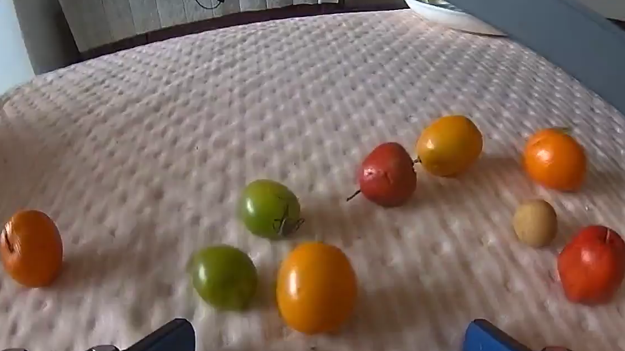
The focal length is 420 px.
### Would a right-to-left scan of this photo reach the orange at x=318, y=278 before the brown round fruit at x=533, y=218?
no

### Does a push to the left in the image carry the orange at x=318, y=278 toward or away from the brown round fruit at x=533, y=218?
away from

